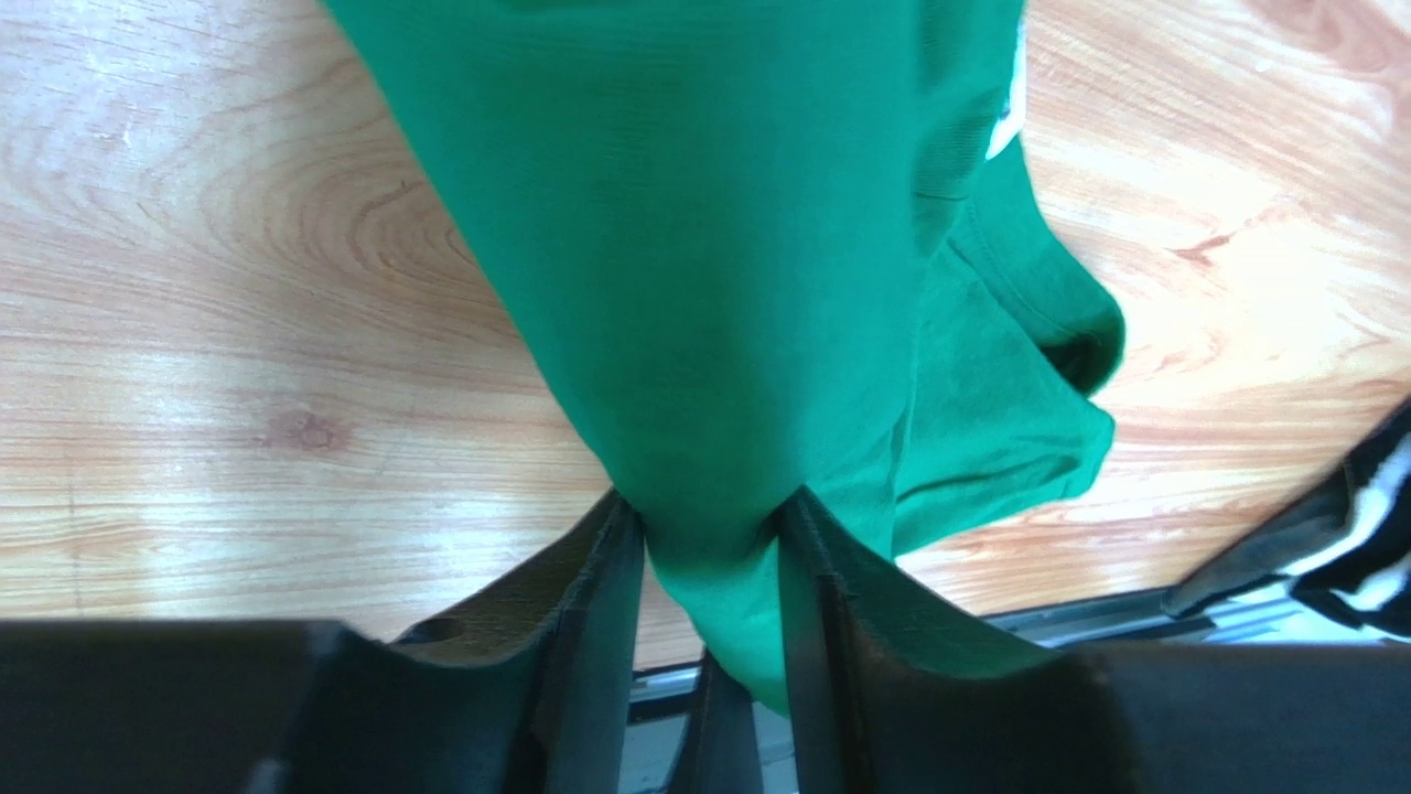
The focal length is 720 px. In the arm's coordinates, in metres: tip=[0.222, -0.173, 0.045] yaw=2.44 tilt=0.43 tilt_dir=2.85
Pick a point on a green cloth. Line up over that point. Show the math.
Green cloth: at (810, 312)
Spot straight below the gripper: (712, 495)
Error right in the picture ~ 0.026 m
Error up in the picture ~ 0.031 m
Picture right, in the arm's axes = (cos(yaw), sin(yaw)) = (cos(2.44), sin(2.44)) = (-0.764, 0.645)
Picture up, in the arm's axes = (-sin(yaw), cos(yaw)) = (-0.645, -0.764)
Move = error right * picture right + error up * picture up = 0.026 * (-0.764, 0.645) + 0.031 * (-0.645, -0.764) = (-0.040, -0.007) m
Goal = tip + move = (0.222, -0.173) + (-0.040, -0.007) = (0.182, -0.180) m
Distance to move = sqrt((-0.040)**2 + (-0.007)**2) = 0.041 m
Lined up to begin with (within 0.02 m)? 0.041 >= 0.02, so no
